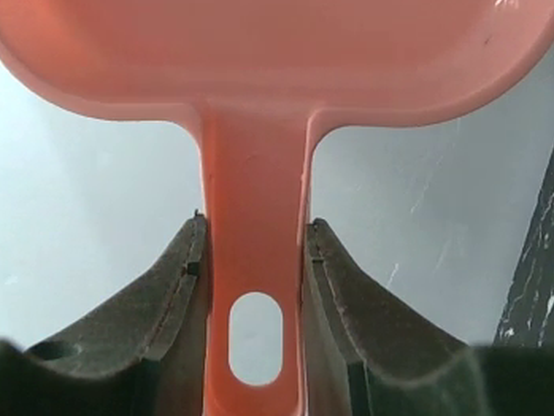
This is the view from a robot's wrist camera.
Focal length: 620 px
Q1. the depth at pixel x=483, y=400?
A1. 4.0 centimeters

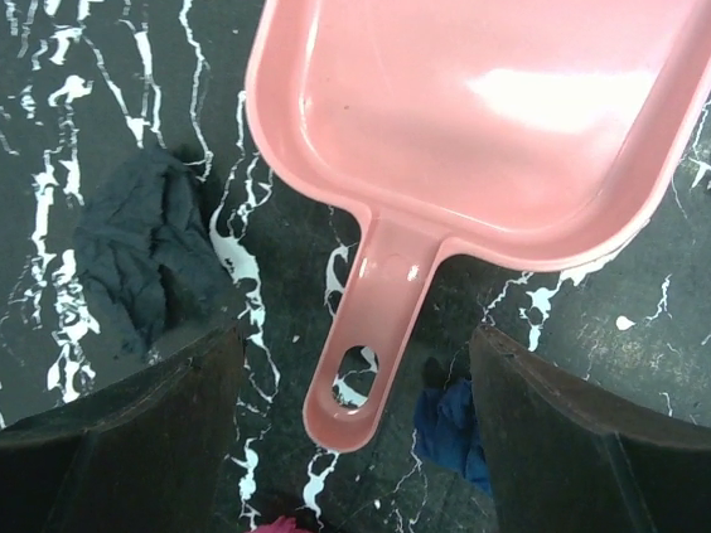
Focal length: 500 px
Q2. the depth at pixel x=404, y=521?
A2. 22.4 centimeters

